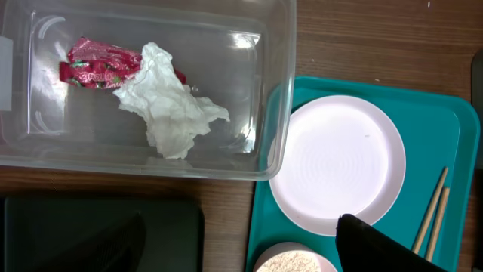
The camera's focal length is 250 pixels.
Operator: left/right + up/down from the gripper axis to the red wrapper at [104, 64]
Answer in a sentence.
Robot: Go 6.0 in left and 1.0 in up.
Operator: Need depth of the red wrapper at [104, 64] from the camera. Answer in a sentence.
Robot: I'd estimate 10.6 in.
